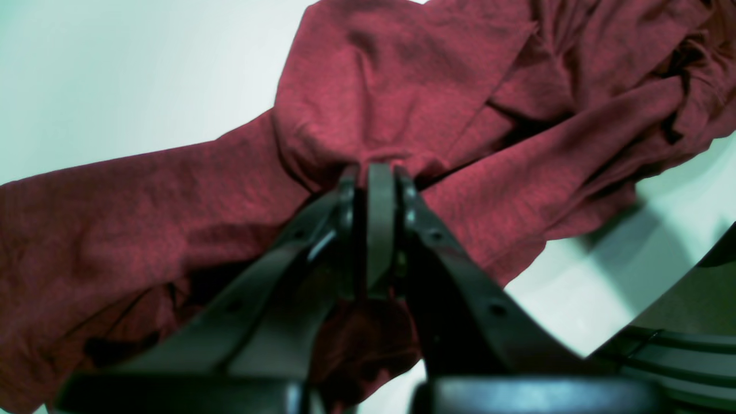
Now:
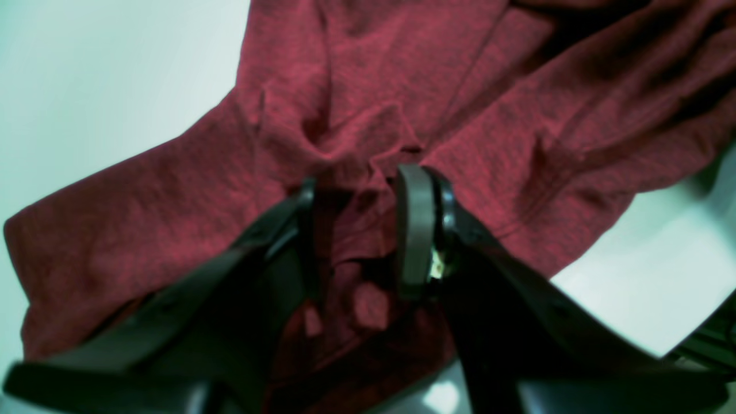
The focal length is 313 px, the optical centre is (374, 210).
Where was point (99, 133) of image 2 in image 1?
[116, 126]
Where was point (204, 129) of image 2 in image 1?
[234, 144]
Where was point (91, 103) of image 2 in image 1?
[111, 96]
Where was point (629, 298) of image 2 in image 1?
[545, 319]
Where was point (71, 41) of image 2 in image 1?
[98, 35]
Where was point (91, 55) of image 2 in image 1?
[120, 53]
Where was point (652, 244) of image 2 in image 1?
[560, 282]
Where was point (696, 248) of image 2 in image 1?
[585, 288]
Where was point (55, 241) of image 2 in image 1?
[39, 223]
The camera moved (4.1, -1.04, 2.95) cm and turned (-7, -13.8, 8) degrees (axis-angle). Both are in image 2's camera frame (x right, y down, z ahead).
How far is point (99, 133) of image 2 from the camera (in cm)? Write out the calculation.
Match in image 1: (116, 126)
Lens distortion: small
Without the rotation = (116, 126) rotated by (7, 13.8, -8) degrees = (208, 128)
Parallax in x = 208 - 99 = 109 px
Pixels from centre = 208 - 374 = -166 px
Depth = (focal length * move right - pixels from centre * move ahead) / parallax = (313 * 4.1 - (-166) * 2.95) / 109 = (1283.3 - (-489.7)) / 109 = 1773 / 109 = 16.3 cm
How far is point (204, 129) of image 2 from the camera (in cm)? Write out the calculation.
Match in image 1: (234, 144)
Lens distortion: small
Without the rotation = (234, 144) rotated by (7, 13.8, -8) degrees = (305, 124)
Parallax in x = 305 - 204 = 101 px
Pixels from centre = 305 - 374 = -69 px
Depth = (focal length * move right - pixels from centre * move ahead) / parallax = (313 * 4.1 - (-69) * 2.95) / 101 = (1283.3 - (-203.55)) / 101 = 1486.85 / 101 = 14.7 cm
